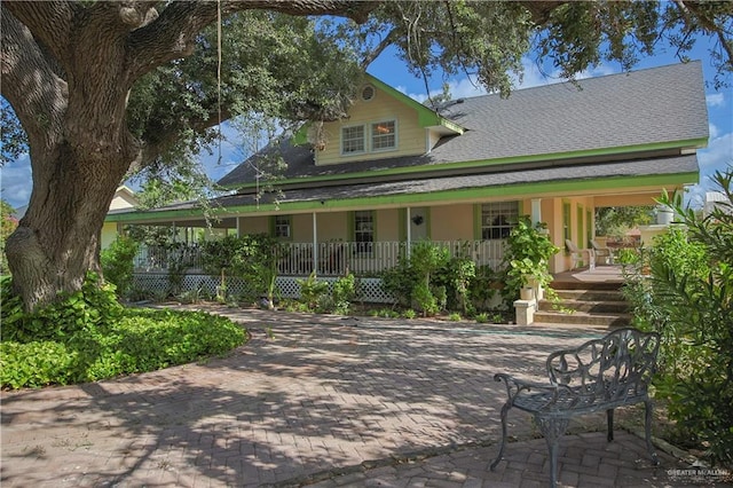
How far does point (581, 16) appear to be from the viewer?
888cm

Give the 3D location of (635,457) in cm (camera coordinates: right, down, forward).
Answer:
(207, 164, 378)

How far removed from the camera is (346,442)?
4227 mm

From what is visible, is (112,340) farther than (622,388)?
Yes

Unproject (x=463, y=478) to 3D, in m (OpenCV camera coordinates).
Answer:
(0.69, 1.68, 3.53)

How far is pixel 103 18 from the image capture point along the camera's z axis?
553 cm

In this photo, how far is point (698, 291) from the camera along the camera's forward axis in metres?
3.29

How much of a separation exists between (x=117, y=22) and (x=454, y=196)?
7.92m

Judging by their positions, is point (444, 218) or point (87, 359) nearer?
point (87, 359)

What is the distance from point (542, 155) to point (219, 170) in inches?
326

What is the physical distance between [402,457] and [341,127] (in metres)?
14.3

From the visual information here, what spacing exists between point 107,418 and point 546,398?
4175 mm

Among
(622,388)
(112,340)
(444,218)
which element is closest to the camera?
(622,388)

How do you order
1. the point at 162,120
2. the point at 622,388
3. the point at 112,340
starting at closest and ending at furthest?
the point at 622,388 → the point at 112,340 → the point at 162,120

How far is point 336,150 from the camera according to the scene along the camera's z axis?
17.1 m

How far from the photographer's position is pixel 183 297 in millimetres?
15180

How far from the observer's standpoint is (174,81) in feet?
37.4

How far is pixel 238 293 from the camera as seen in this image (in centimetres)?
1509

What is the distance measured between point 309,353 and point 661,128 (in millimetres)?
10412

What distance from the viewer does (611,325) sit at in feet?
32.1

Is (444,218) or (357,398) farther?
(444,218)

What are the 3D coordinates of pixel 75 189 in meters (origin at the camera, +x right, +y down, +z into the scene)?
(-4.50, -0.84, 7.59)

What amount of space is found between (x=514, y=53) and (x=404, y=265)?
19.7ft
